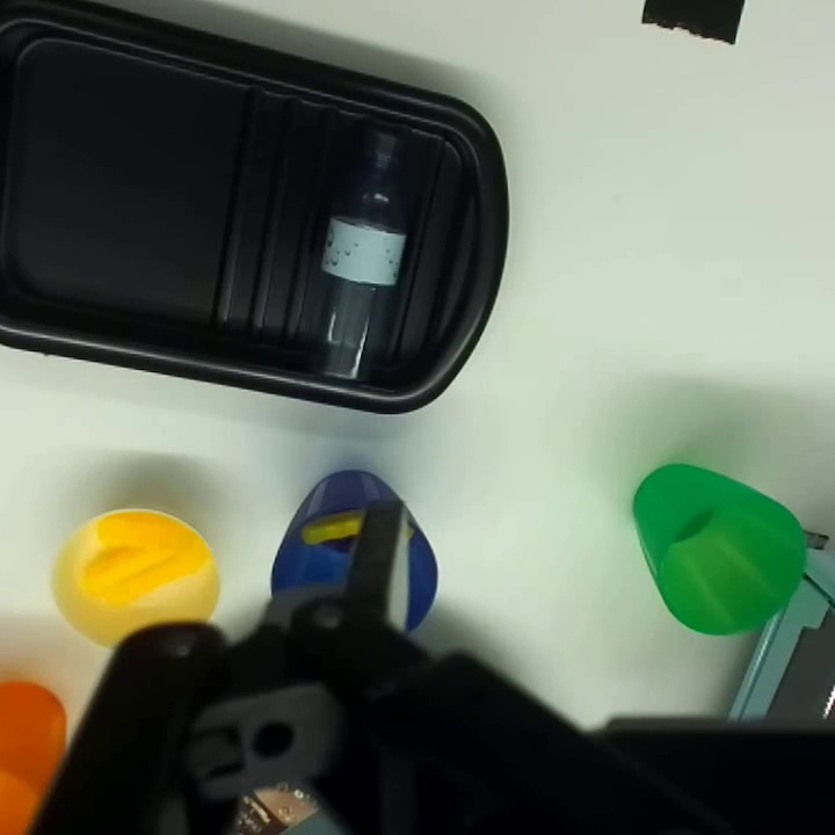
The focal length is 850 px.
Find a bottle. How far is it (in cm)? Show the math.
Pixel: (362, 253)
Endpoints: (340, 377), (385, 133)
Apparent size = √((385 − 340)² + (377 − 133)²) = 248 px
Real size ≈ 11.8 cm
Distance from the camera = focal length × real size / apparent size = 850 × 11.8 / 248 = 40.4 cm
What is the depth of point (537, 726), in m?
0.09
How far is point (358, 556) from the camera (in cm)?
13.4
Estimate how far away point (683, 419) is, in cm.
47.9
